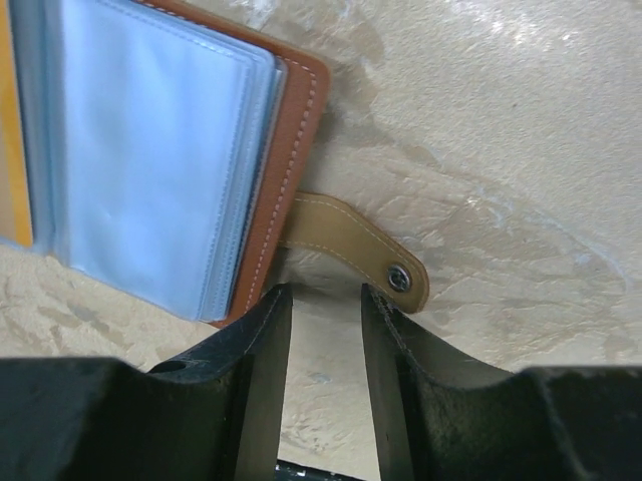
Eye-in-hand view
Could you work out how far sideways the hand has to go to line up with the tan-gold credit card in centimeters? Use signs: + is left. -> +10.8
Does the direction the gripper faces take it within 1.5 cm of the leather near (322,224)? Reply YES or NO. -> NO.
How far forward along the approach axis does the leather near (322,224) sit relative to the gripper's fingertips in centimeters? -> 1.0
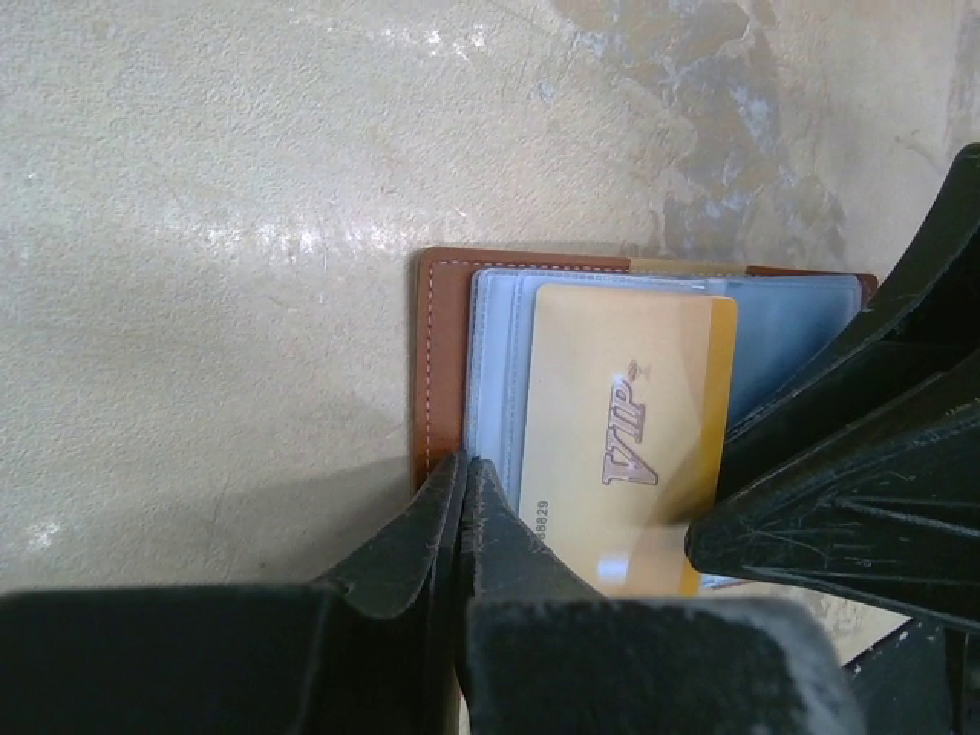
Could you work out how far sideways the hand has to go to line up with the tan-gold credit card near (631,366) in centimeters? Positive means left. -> -4.2
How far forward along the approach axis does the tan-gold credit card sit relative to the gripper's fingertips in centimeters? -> 2.1
